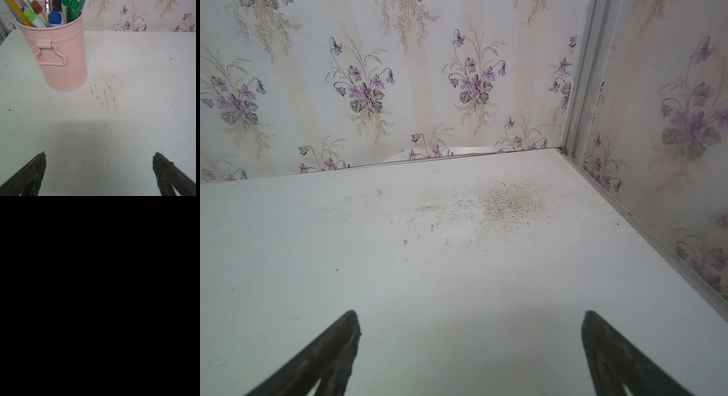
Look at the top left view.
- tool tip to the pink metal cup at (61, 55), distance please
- 13.6cm.
